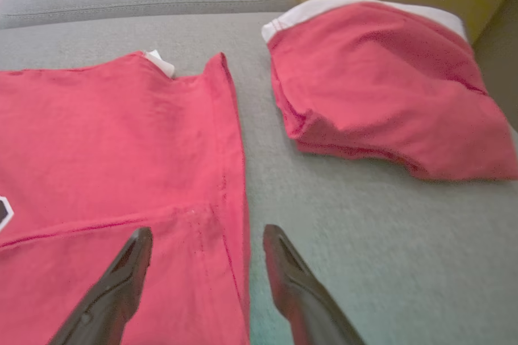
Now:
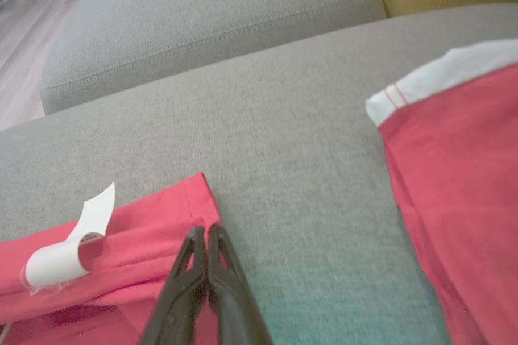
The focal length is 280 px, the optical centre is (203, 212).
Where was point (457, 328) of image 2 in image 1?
[288, 122]
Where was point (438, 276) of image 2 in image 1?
[284, 105]
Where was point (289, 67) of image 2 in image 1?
[222, 20]
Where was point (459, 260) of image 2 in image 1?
[293, 92]
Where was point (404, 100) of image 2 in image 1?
[281, 26]
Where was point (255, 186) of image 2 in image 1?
[190, 71]
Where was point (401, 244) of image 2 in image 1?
[270, 101]
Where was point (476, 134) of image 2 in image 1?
[312, 43]
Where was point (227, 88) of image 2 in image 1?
[177, 24]
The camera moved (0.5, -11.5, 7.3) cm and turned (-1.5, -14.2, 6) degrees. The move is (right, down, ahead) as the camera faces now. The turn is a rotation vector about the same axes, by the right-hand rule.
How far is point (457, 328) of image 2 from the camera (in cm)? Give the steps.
Match in image 1: (288, 122)
Lens distortion: too large to triangulate
Depth ≈ 9.6 cm
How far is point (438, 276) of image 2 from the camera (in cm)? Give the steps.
Match in image 1: (284, 105)
Lens distortion: too large to triangulate
Depth ≈ 10.7 cm
